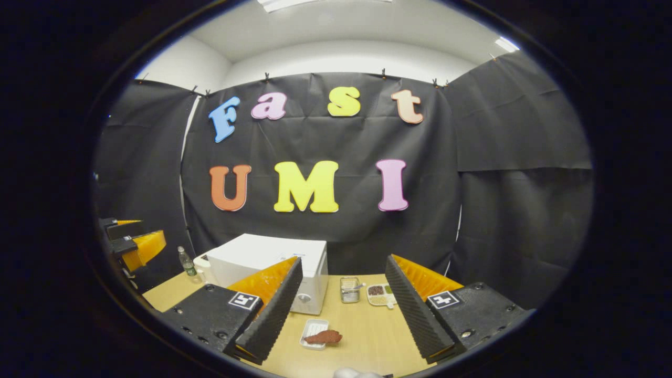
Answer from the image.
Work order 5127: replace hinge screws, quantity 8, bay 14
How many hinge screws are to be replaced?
8 screws
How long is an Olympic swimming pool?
50 metres
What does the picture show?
A fisheye view of gripper jaws over a wooden table with a white box-like appliance and small containers, in front of a black curtain with colourful letters reading "Fast UMI".
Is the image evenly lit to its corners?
No, the fisheye view leaves the corners completely black.
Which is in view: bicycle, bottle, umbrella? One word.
Bottle
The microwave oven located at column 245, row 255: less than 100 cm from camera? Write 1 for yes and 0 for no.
1
